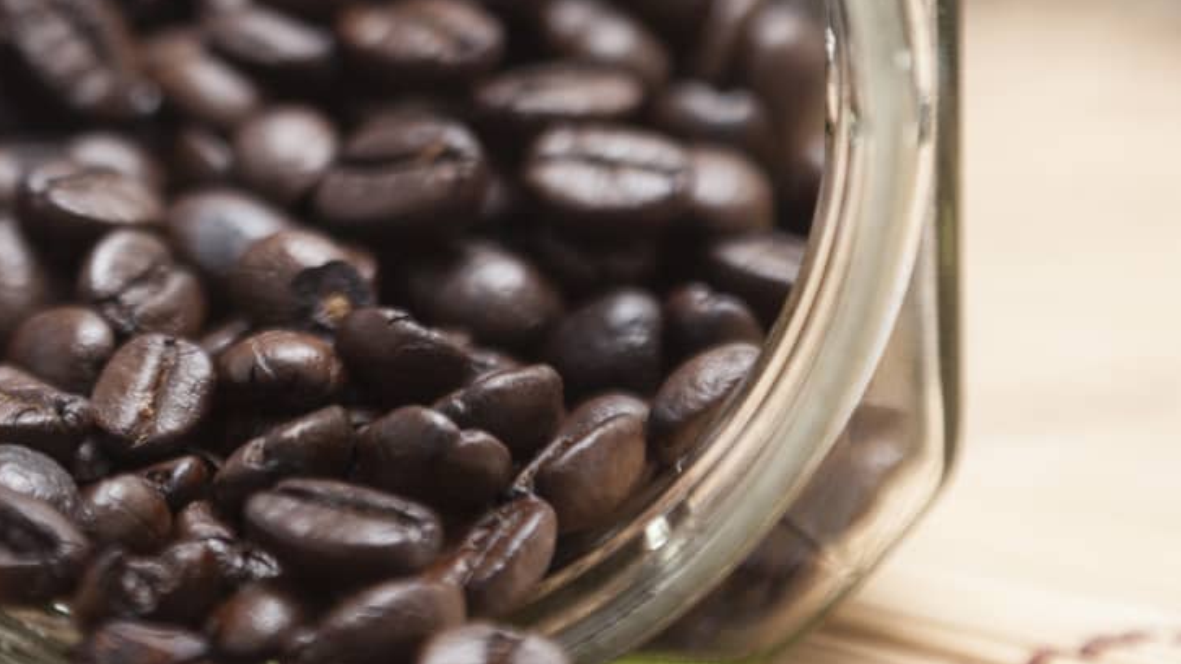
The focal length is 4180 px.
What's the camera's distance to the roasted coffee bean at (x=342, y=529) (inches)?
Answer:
10.0
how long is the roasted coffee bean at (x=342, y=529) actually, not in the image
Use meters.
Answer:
0.012
